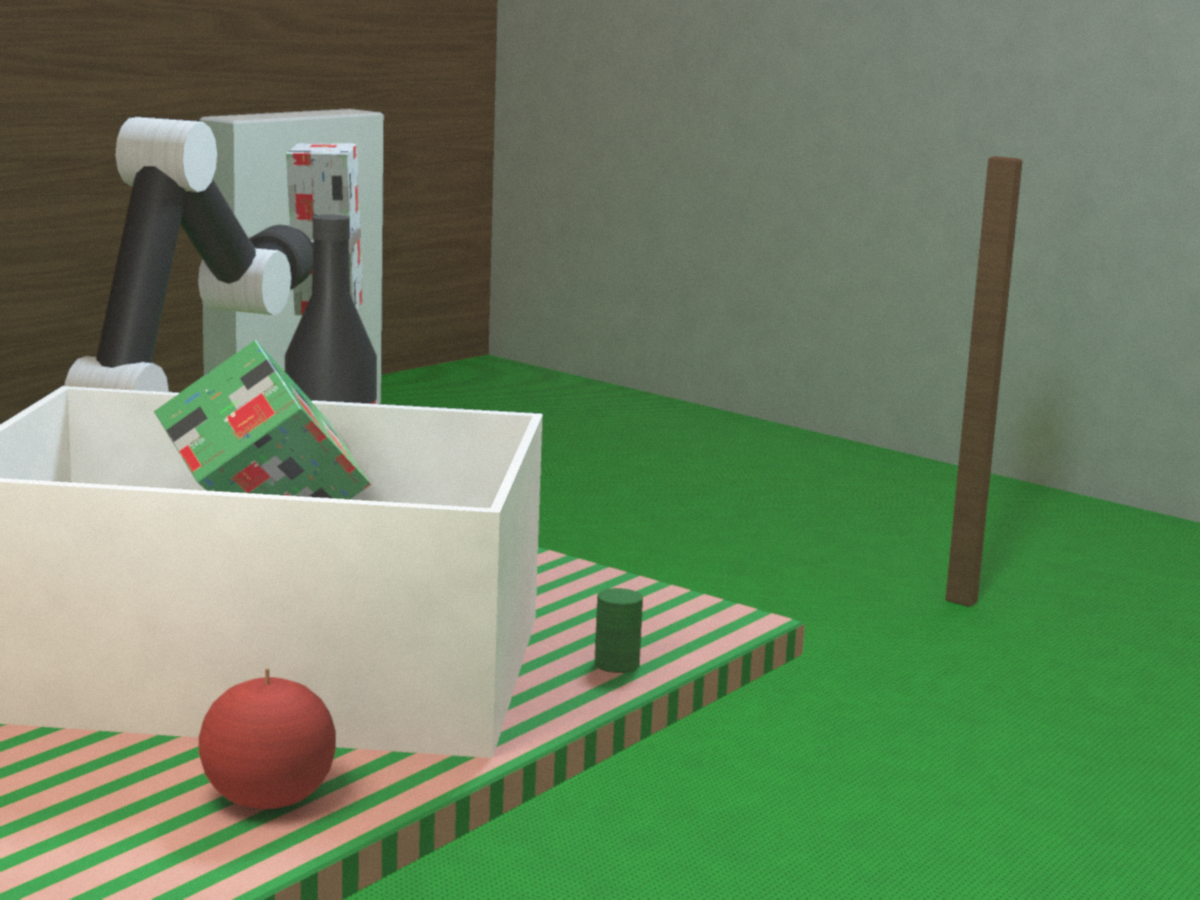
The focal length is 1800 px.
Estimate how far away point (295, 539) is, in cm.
115.8
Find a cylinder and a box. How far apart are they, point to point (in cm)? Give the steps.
Cylinder: at (618, 630), depth: about 132.8 cm
Box: at (258, 433), depth: about 122.0 cm
Gap in the image plane: about 28.5 cm
Depth gap = 132.8 - 122.0 = 10.8 cm
Total distance = sqrt(gap in the image plane^2 + depth gap^2) = sqrt(28.5^2 + 10.8^2) = 30.5 cm
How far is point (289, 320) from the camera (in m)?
3.049
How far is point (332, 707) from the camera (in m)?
1.186
